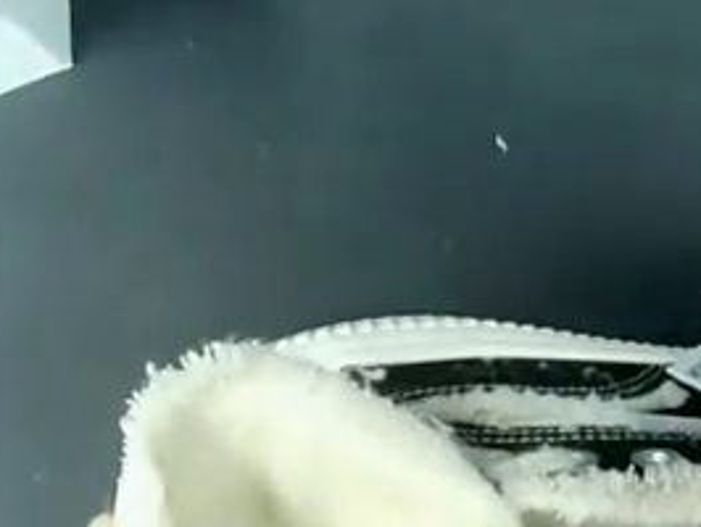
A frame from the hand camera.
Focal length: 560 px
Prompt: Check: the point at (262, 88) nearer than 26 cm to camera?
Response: Yes.

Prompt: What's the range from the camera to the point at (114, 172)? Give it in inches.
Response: It's about 7.3 in away.

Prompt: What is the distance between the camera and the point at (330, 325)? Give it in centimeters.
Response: Approximately 17.6 cm.

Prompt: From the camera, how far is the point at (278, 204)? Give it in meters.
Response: Estimated at 0.182 m.

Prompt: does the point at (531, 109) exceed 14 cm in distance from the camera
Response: Yes.

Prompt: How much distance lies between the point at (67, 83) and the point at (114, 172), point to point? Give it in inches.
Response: They're about 1.8 in apart.

